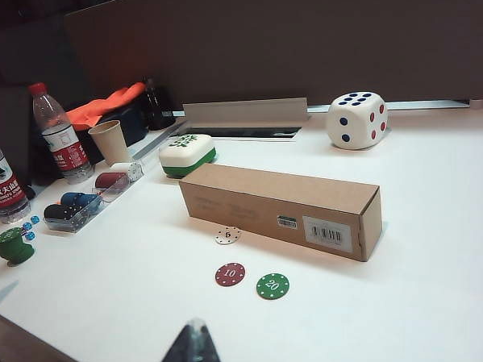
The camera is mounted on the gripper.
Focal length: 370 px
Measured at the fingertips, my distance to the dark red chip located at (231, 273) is 37.5 cm.
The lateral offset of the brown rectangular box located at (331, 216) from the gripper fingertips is 12.1 cm to the right.
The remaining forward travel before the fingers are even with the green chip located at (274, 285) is 24.2 cm.
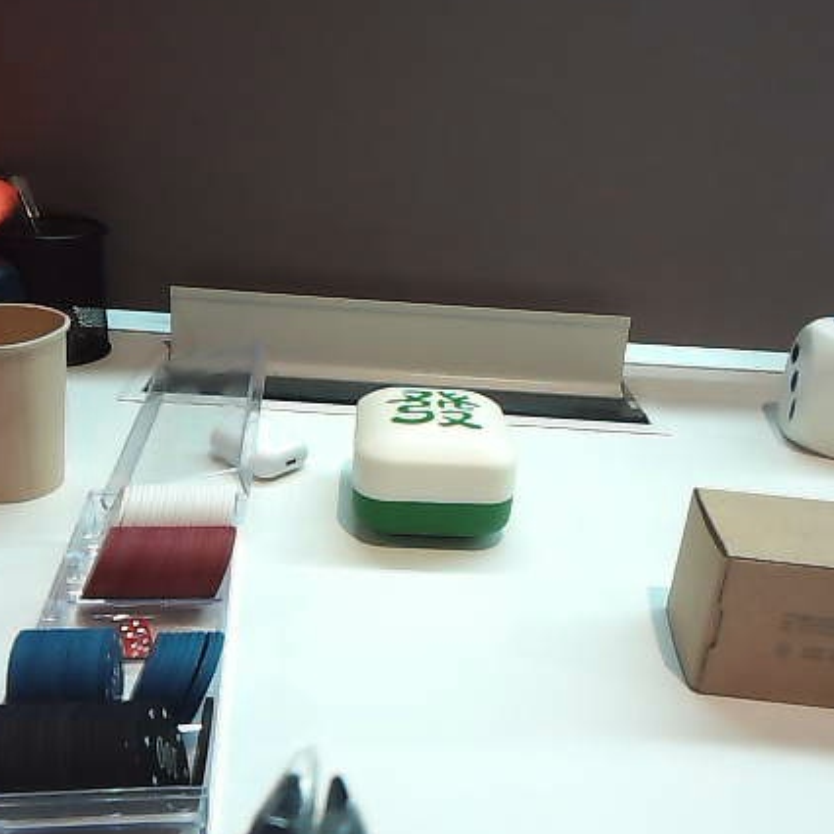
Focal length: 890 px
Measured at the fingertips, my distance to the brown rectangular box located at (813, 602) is 31.8 cm.
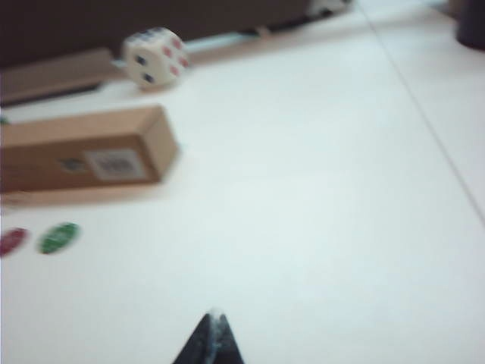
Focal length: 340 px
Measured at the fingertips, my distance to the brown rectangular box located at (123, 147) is 29.4 cm.
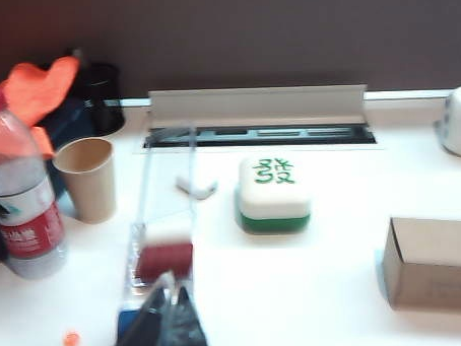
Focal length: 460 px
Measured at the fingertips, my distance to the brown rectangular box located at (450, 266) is 41.6 cm.
